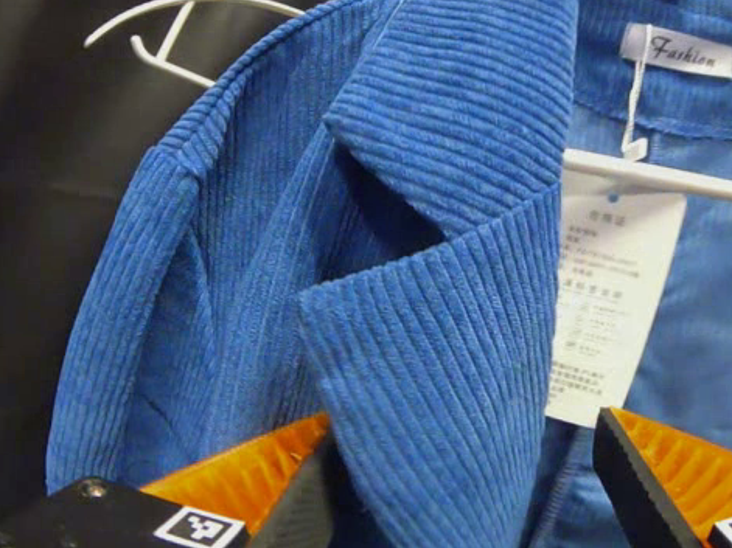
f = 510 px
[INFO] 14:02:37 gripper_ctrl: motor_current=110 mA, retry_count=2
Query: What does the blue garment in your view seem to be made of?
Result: It seems to be made of ribbed corduroy fabric.
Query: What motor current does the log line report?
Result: 110 mA
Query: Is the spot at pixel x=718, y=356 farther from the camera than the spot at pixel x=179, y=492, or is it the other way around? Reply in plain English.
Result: The spot at pixel x=718, y=356, it's more distant.
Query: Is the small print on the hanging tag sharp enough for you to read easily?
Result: No, the small print on the tag is too blurry to read easily.
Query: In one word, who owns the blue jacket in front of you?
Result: Unknown
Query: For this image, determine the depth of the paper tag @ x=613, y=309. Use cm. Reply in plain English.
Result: Approximately 15.2 cm.
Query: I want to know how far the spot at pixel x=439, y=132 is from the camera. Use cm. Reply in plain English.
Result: 11.3 cm.
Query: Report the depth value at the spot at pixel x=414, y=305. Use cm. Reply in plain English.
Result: Around 10.4 cm.
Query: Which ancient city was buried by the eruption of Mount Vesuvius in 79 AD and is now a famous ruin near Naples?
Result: Pompeii
